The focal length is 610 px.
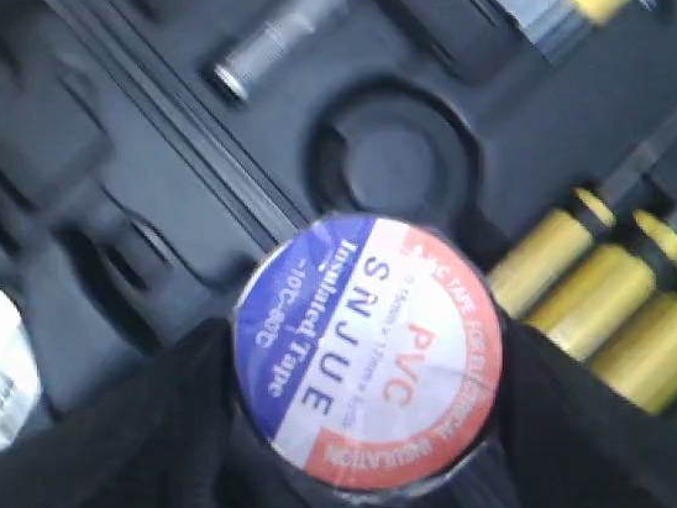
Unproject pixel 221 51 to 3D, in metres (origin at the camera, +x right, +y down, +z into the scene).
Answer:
(-0.042, -0.074, 0.219)

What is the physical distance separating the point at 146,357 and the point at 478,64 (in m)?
0.162

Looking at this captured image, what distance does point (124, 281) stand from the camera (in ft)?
0.730

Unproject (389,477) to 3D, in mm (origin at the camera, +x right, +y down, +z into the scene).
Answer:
(8, 36, 102)

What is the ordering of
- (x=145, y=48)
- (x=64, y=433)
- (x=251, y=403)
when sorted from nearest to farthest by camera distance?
(x=64, y=433)
(x=251, y=403)
(x=145, y=48)

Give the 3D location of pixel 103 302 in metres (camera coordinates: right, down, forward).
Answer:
(-0.083, 0.017, 0.220)

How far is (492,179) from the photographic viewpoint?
0.221 m

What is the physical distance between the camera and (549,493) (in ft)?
0.316

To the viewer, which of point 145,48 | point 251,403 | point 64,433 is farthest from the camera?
point 145,48

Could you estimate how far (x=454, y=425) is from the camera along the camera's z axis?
104mm

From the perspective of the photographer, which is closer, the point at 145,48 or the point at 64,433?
the point at 64,433

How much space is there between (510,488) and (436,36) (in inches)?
6.56

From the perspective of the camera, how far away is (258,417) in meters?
0.105

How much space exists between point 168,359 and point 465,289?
0.170 feet

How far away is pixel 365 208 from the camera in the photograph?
22.5cm

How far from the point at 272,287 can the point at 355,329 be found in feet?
0.055

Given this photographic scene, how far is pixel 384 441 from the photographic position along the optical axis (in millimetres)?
104

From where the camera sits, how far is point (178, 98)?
21.7cm

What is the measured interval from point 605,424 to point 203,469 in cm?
6.3

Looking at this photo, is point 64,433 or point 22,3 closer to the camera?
point 64,433

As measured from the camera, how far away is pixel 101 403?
8.5 cm

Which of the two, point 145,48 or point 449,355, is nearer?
point 449,355

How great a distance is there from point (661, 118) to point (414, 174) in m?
0.094
